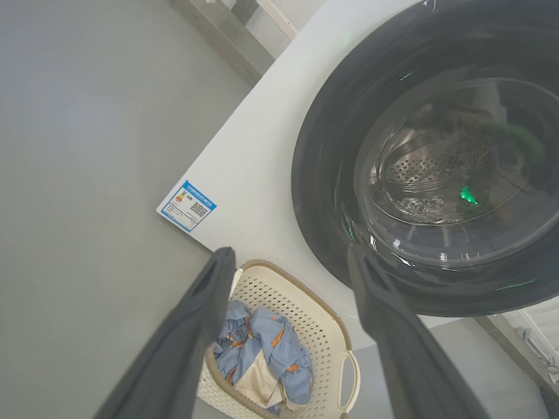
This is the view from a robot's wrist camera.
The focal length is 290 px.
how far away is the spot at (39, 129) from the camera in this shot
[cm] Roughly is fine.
That's 50 centimetres.
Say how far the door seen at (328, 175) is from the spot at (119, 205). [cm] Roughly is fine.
Estimated: 38 centimetres.
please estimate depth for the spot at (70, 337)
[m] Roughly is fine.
That's 0.40 metres.
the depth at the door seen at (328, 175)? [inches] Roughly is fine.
15 inches from the camera.
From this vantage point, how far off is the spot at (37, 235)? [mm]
Estimated at 427 millimetres.
